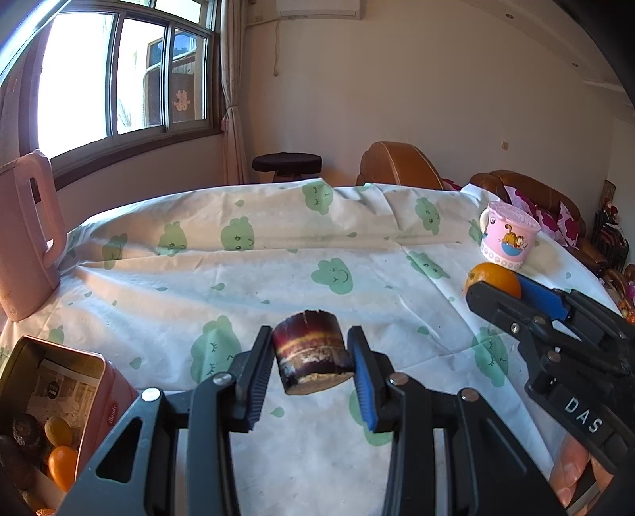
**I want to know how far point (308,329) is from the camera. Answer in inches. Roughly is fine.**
4 inches.

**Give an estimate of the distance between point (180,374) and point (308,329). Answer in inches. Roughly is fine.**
5 inches.

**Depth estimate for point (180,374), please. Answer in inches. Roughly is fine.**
6 inches.

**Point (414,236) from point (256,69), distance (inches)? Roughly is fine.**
98 inches.

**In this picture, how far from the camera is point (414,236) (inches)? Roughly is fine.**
13 inches.

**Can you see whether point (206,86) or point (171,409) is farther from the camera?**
Point (206,86).

